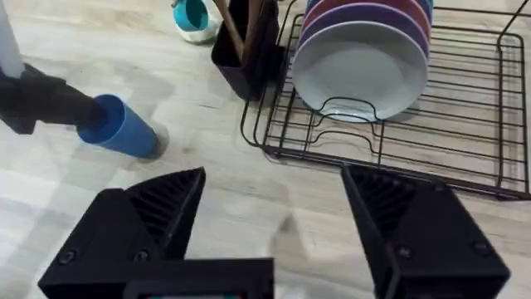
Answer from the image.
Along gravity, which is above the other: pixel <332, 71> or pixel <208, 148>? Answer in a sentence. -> It's pixel <332, 71>.
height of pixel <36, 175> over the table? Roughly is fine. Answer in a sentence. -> It's 0 centimeters up.
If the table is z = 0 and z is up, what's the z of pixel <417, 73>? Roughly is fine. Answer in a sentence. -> Its height is 10 centimeters.
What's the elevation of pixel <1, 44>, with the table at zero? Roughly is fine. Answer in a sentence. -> Its height is 24 centimeters.
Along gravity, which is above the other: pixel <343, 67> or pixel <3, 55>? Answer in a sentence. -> It's pixel <3, 55>.
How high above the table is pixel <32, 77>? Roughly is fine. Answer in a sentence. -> Its height is 20 centimeters.
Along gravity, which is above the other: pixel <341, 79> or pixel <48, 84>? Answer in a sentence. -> Pixel <48, 84> is higher.
